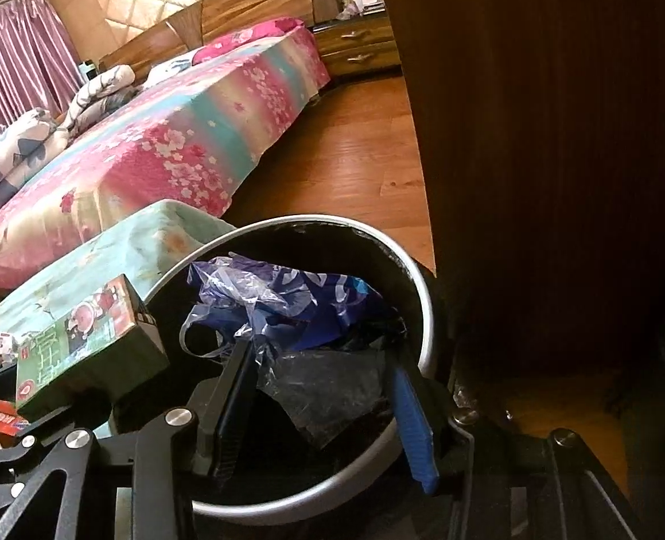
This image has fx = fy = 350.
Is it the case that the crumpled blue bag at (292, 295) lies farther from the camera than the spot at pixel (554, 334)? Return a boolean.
false
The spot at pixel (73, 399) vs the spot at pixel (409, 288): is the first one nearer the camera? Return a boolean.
true
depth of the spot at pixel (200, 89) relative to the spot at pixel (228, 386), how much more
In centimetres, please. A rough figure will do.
85 centimetres
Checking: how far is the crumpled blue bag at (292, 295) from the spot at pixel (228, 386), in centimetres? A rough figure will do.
4 centimetres
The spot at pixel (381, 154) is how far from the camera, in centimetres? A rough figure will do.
118 centimetres
